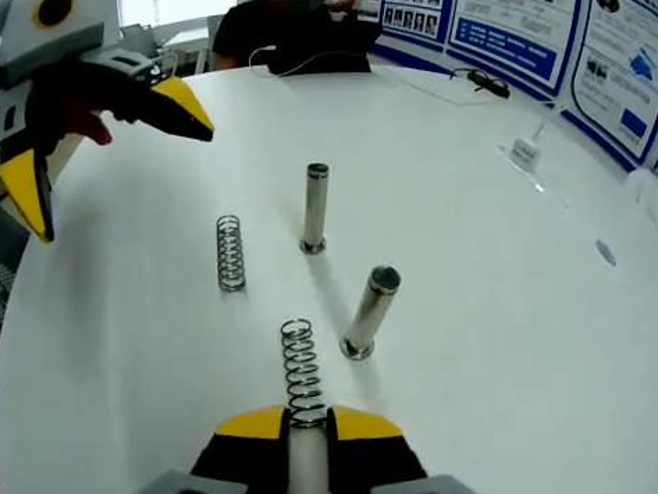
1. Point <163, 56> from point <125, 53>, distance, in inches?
77.0 in
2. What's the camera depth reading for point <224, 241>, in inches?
7.0 in
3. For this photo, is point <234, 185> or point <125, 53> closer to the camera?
point <125, 53>
